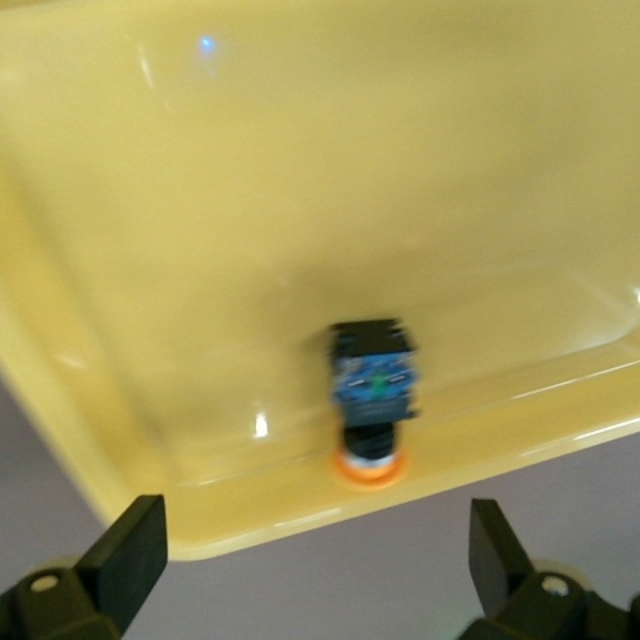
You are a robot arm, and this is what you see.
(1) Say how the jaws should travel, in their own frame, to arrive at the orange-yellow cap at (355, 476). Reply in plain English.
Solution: The gripper should go 10 millimeters to the right, 30 millimeters down and 94 millimeters forward.
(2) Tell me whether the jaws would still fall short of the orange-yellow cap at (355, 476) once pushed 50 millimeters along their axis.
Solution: Yep
